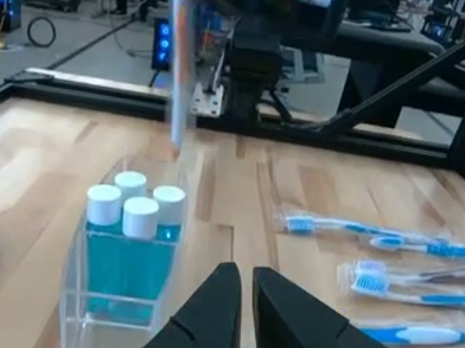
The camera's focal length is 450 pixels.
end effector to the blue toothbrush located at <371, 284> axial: 256 mm.
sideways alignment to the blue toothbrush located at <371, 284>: 136 mm to the right.
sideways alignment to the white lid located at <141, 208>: 53 mm to the left.
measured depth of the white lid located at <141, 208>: 291 mm.
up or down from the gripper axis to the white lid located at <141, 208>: Down.
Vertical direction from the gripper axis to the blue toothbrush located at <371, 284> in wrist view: Down.
